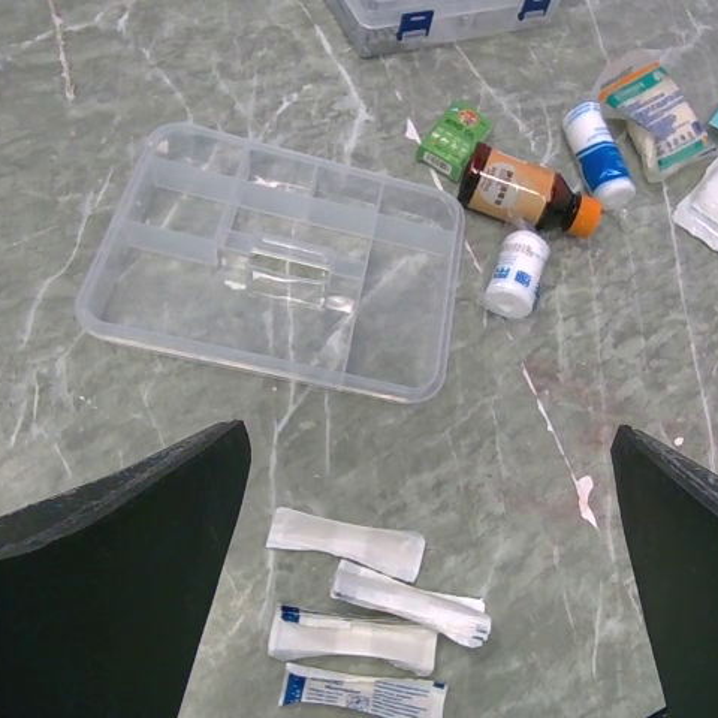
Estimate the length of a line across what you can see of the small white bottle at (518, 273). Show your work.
Real size ≈ 6.0 cm
Opposite edges: (503, 316), (534, 232)
Size in the image = √((534 - 503)² + (316 - 232)²) = 90 px
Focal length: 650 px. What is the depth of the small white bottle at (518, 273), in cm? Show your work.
Depth = focal length · real size / size in the image = 650 · 6.0 / 90 = 43.3 cm
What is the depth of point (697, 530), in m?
0.098
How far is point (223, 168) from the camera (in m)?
0.432
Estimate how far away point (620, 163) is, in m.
0.488
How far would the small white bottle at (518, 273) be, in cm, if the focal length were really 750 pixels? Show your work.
Depth = focal length · real size / size in the image = 750 · 6.0 / 90 = 50.0 cm
